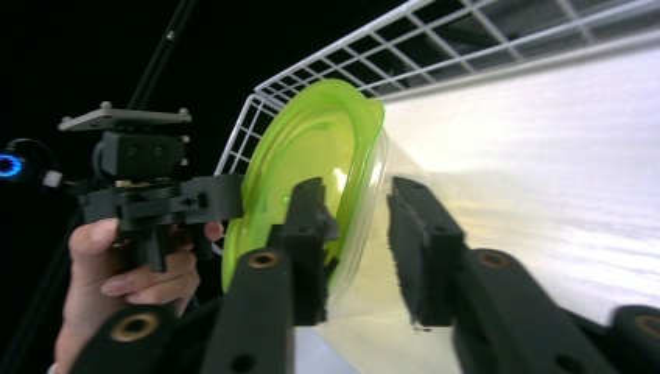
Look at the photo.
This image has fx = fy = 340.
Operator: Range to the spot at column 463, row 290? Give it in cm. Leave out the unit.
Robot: 6.8
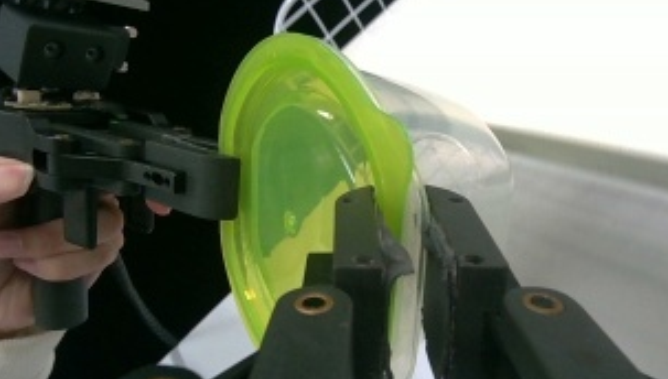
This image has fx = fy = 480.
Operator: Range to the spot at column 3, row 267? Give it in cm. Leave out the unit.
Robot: 23.2
